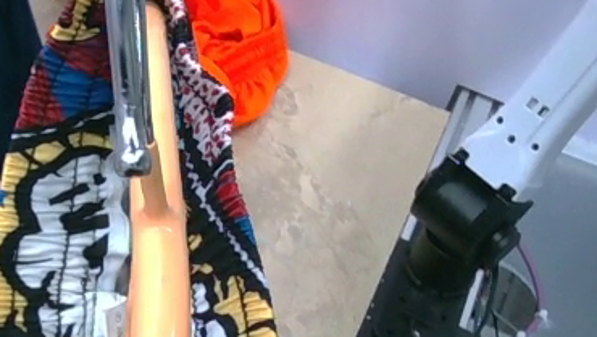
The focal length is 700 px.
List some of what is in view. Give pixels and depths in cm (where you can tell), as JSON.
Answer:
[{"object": "hanger", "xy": [158, 332]}, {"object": "shorts", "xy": [47, 252], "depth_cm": 23.7}]

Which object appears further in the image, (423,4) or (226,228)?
(423,4)

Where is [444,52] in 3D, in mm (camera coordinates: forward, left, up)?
(908, -174, 139)

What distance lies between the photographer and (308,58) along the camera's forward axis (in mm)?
910

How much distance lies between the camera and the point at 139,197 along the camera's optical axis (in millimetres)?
142

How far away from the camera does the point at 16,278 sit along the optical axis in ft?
0.76

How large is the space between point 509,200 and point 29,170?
42.8 centimetres

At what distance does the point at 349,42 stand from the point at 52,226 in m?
0.74

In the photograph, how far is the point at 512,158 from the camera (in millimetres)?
572

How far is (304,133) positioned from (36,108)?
0.59 m

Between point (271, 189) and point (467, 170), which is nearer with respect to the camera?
point (467, 170)

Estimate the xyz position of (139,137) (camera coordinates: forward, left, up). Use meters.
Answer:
(0.136, 0.032, 0.006)

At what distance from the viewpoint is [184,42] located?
19.6cm

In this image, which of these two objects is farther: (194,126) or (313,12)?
(313,12)

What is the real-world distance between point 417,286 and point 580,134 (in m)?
0.33

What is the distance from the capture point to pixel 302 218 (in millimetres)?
723

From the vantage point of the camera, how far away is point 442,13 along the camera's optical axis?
877 mm

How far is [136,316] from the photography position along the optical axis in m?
0.12
